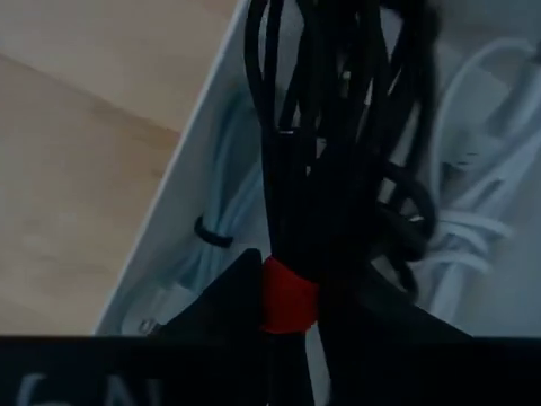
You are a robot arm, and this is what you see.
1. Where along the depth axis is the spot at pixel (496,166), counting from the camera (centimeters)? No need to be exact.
It's about 16 cm away.
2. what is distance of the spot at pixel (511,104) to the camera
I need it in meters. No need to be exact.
It's about 0.16 m away.
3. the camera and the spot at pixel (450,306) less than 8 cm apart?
no
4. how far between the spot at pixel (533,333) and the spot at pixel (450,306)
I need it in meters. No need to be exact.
roughly 0.06 m
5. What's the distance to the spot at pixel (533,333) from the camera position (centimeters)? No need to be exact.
20 cm or so.
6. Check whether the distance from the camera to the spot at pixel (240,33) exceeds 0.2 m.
no
